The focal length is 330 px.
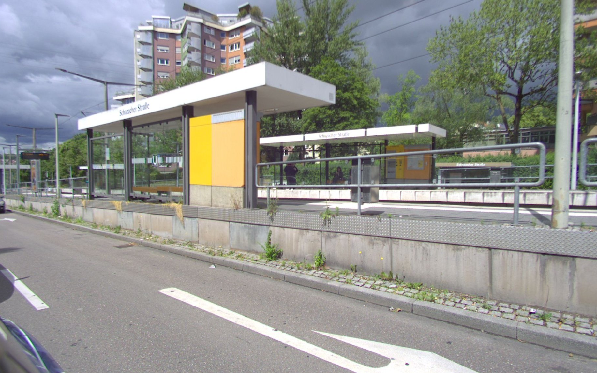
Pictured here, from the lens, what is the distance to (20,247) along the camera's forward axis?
26.4 ft

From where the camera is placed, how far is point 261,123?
22.9 ft

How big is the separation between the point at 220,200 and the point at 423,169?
10836 mm

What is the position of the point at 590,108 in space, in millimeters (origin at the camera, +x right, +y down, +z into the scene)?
(29900, -7763, 34102)

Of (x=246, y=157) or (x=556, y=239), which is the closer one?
(x=556, y=239)

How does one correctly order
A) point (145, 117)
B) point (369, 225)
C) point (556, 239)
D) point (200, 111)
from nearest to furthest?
1. point (556, 239)
2. point (369, 225)
3. point (200, 111)
4. point (145, 117)

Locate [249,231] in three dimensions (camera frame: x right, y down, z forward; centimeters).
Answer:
(-97, 86, 637)

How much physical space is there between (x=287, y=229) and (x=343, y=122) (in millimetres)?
31083

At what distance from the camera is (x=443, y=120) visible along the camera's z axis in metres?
34.9

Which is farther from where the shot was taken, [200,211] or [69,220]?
[69,220]

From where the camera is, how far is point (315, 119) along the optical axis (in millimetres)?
35519

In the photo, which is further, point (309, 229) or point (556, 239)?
point (309, 229)

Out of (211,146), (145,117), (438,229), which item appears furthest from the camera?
(145,117)

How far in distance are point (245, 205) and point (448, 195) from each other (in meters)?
8.90

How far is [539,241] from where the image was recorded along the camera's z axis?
136 inches

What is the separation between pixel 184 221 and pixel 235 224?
77.9 inches

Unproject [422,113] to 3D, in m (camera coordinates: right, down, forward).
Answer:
(13.96, -8.01, 37.18)

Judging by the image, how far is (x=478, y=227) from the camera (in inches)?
150

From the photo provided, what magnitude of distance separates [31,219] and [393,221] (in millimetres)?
18358

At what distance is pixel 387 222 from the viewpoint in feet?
14.9

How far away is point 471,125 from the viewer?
3284 centimetres

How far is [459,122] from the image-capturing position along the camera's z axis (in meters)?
31.5

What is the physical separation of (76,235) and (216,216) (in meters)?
6.07
